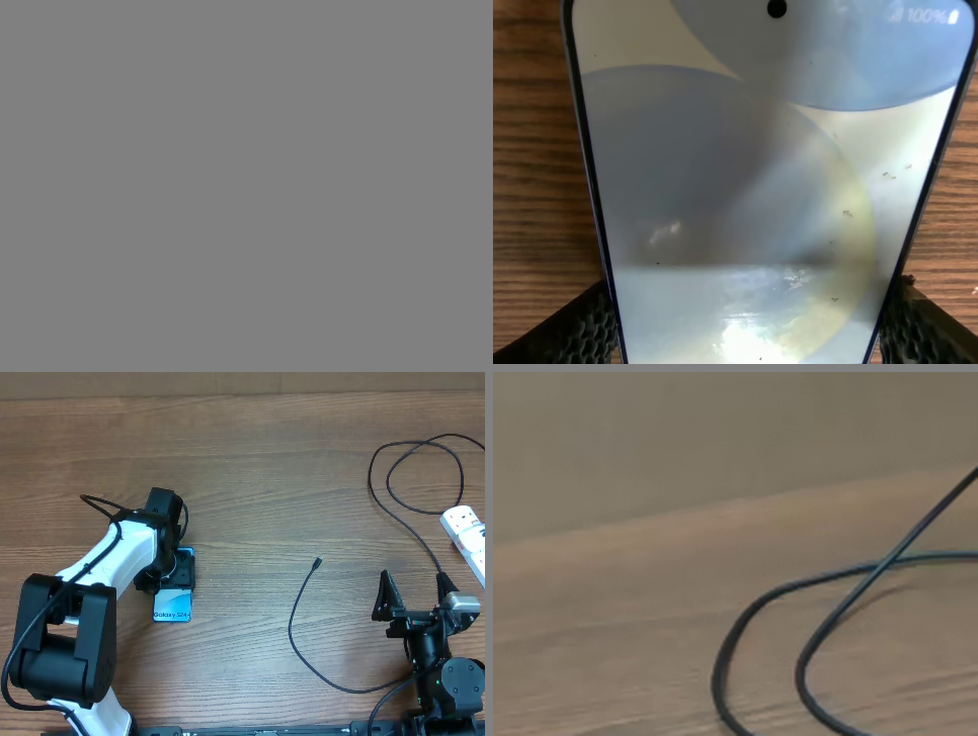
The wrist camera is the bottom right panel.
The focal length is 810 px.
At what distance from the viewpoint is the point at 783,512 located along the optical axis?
60.8 centimetres

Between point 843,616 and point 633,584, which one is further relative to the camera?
point 633,584

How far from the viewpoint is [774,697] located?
1.365 ft

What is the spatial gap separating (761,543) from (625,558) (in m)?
0.098

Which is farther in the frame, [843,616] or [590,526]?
[590,526]

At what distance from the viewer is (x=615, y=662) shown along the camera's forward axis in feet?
1.513

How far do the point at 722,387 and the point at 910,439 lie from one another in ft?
0.497

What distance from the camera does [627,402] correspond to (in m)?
0.602

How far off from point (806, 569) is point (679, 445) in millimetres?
160

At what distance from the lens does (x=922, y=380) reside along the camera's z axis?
0.618 metres

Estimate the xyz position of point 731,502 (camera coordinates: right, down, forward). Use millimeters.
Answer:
(-5, -41, 641)

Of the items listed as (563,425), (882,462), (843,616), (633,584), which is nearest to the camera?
(843,616)

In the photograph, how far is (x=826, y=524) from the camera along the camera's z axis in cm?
58.1

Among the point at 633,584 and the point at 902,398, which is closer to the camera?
the point at 633,584

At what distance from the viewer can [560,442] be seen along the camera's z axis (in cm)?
61.1

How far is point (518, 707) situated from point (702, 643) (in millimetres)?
110

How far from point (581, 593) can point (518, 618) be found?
0.149 feet

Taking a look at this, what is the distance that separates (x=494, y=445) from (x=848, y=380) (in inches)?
10.77

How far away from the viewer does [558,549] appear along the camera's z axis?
60.6 cm

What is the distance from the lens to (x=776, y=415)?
0.618 metres

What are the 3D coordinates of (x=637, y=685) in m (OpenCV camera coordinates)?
(-0.055, 0.072, 0.439)

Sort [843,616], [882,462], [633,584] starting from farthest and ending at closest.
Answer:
[882,462]
[633,584]
[843,616]

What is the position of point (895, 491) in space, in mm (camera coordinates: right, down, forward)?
(115, -46, 611)
